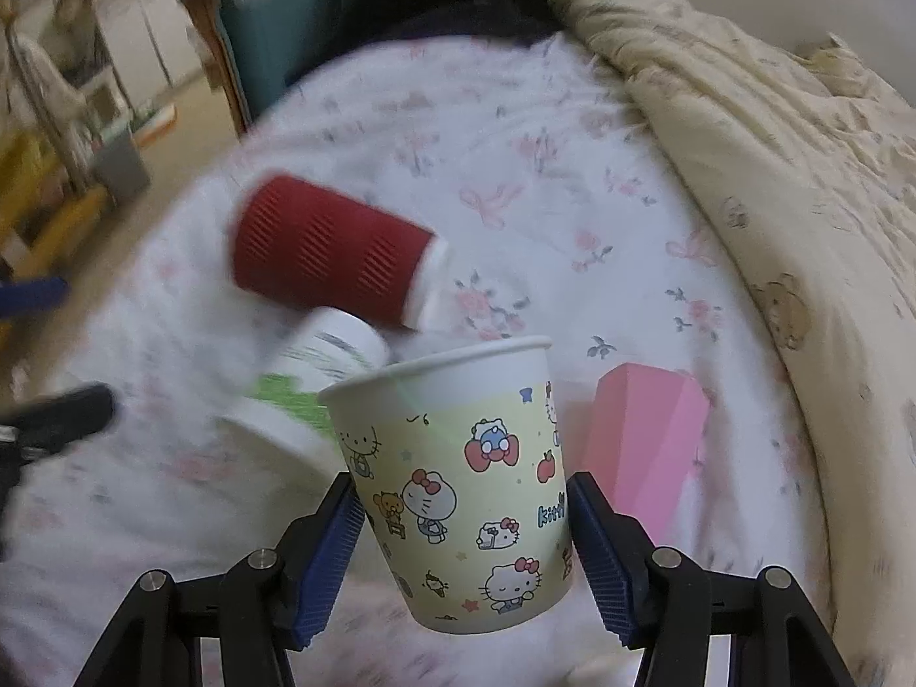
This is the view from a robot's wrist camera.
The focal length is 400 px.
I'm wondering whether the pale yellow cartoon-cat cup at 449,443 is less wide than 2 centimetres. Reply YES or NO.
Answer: NO
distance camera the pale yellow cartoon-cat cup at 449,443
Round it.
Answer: About 9 centimetres
